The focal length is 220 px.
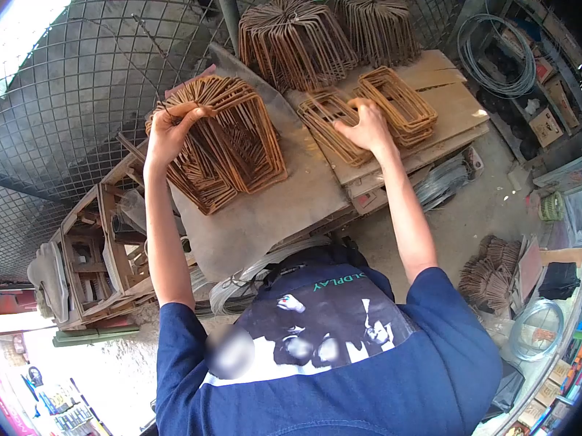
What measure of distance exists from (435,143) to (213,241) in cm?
61.7

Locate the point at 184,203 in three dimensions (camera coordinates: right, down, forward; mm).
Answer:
(-267, -35, 516)

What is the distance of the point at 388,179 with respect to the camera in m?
0.369

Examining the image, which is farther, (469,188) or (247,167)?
(469,188)

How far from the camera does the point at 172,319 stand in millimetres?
278

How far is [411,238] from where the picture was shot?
35.6 centimetres

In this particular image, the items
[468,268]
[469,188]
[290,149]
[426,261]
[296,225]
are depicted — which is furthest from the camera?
[469,188]

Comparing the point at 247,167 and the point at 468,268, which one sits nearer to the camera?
the point at 247,167

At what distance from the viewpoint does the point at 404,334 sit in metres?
0.180

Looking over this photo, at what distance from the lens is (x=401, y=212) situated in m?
0.364

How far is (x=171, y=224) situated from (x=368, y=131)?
1.239 ft

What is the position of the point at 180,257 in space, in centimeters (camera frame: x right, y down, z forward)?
(-18.9, 6.8, 34.9)

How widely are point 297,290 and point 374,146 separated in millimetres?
284

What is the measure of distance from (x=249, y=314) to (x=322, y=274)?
14.4 cm

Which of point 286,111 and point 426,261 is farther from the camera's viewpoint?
point 286,111

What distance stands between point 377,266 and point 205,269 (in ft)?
3.962

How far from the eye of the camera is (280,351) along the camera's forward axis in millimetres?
223

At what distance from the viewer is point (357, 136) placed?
1.254 ft

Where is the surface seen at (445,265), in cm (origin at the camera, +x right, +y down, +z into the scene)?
(115.7, 35.3, 135.1)

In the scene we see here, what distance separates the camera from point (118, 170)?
81.4 centimetres

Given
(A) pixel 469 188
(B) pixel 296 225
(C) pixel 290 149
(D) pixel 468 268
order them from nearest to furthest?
(B) pixel 296 225 → (C) pixel 290 149 → (D) pixel 468 268 → (A) pixel 469 188

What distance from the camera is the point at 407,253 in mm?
365

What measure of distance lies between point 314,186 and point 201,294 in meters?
1.438
